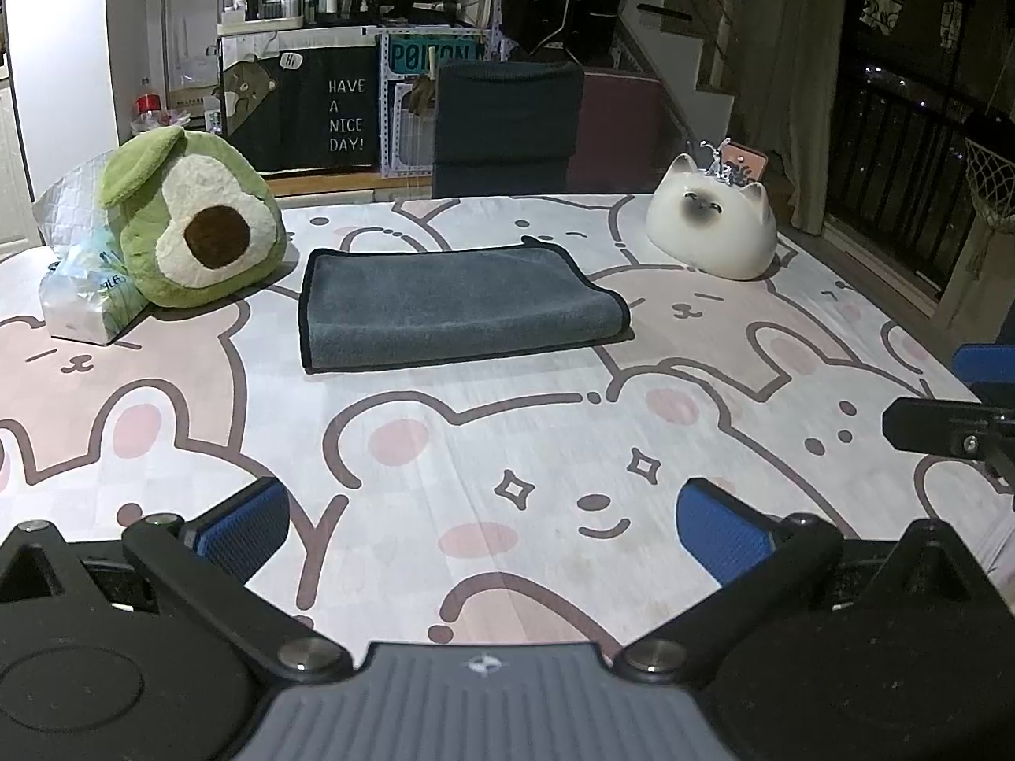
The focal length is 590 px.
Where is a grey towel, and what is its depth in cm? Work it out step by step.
Location: (438, 306)
Endpoints: (299, 312), (615, 294)
Apparent size = √((615 − 299)² + (312 − 294)²) = 317 px
Actual size ≈ 30.1 cm
Distance from the camera = focal length × actual size / apparent size = 590 × 30.1 / 317 = 56.0 cm
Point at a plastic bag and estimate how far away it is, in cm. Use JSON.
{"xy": [88, 295], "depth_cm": 45.9}
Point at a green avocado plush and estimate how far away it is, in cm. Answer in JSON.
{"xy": [193, 217], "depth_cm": 51.2}
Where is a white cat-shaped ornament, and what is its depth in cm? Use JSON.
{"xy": [718, 228], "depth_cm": 65.3}
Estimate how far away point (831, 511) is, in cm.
38.8
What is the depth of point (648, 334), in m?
0.569
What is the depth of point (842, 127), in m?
2.596
